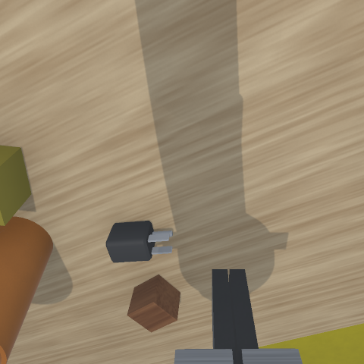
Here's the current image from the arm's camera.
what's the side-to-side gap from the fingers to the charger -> Left: 5.9 centimeters
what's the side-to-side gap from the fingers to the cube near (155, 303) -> Left: 5.0 centimeters
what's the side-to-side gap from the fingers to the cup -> Left: 13.8 centimeters
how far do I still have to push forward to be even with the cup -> 6.1 centimeters
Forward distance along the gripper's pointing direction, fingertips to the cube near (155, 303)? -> 10.1 centimeters
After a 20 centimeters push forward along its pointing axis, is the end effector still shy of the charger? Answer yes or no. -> No
